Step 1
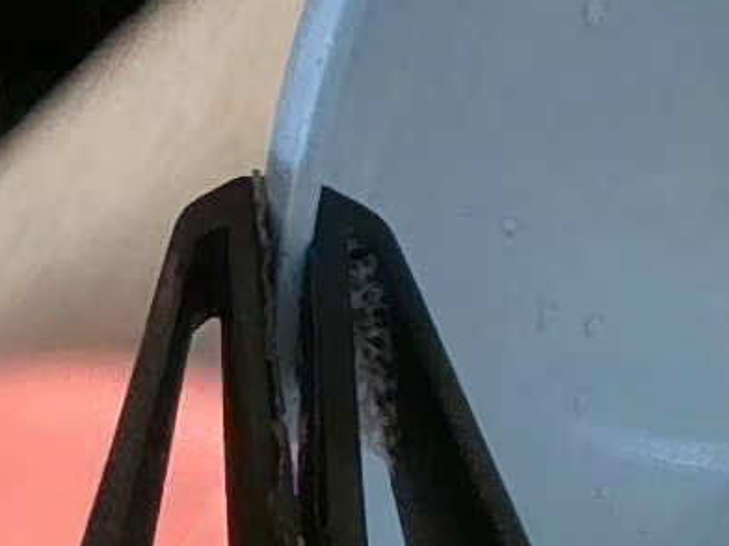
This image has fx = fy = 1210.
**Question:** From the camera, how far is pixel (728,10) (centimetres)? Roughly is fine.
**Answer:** That's 18 centimeters.

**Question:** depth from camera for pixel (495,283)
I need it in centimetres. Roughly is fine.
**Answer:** I'd say 17 centimeters.

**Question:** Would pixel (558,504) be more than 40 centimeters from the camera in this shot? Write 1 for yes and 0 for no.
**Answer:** 0

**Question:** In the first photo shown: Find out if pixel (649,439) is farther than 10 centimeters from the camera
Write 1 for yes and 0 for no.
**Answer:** 1

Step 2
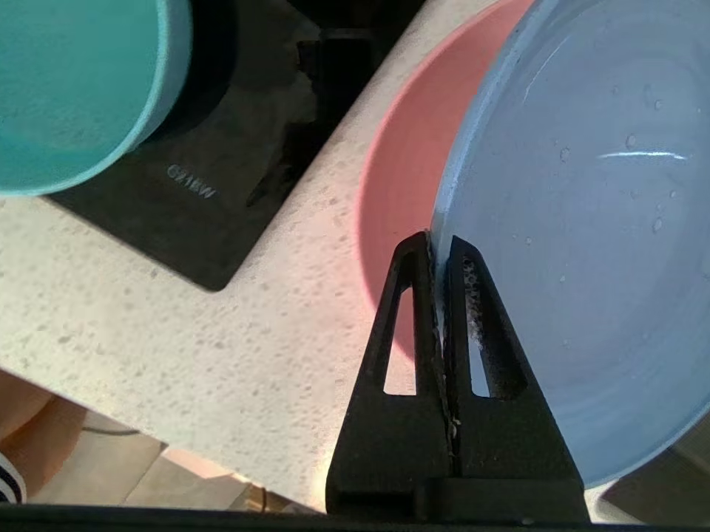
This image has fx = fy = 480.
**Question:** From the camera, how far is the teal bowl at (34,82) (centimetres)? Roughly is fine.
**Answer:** Somewhere near 20 centimeters.

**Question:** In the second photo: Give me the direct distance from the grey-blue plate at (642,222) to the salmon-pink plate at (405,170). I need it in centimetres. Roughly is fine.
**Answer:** Best guess: 10 centimeters.

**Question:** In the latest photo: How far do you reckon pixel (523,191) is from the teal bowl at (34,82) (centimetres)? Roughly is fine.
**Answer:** I'd say 19 centimeters.

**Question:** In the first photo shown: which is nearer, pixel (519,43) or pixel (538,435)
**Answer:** Pixel (519,43) is nearer.

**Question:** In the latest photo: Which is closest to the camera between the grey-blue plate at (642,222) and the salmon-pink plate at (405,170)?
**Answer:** It's the grey-blue plate.

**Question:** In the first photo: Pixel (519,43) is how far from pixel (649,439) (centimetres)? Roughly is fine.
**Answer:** Around 7 centimeters.

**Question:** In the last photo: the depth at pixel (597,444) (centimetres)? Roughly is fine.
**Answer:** Estimated at 18 centimeters.

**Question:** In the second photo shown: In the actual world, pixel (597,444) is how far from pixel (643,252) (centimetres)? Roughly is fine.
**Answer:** Straight line: 8 centimeters.

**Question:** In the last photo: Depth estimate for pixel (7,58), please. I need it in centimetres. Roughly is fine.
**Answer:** Estimated at 19 centimeters.

